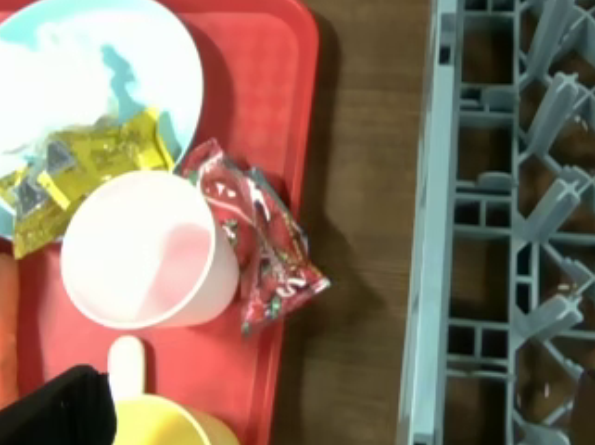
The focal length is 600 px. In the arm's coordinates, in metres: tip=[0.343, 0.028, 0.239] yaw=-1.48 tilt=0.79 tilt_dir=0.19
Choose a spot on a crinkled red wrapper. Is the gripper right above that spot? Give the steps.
Crinkled red wrapper: pixel (258, 243)
Where the gripper would land: (381, 402)
Gap right in the image ≈ -0.064 m
Gap up in the image ≈ 0.080 m
Image right, in the arm's axes = (cos(yaw), sin(yaw)) = (cos(-1.48), sin(-1.48)) = (0.091, -0.996)
Image up, in the arm's axes = (-sin(yaw), cos(yaw)) = (0.996, 0.091)
Move = gap right × image right + gap up × image up = -0.064 × (0.091, -0.996) + 0.080 × (0.996, 0.091) = (0.074, 0.071) m
Goal = tip + move = (0.343, 0.028) + (0.074, 0.071) = (0.417, 0.099) m
Distance to move = √(0.074² + 0.071²) = 0.103 m
Lined up (within 0.02 m)? 0.103 ≥ 0.02, so no
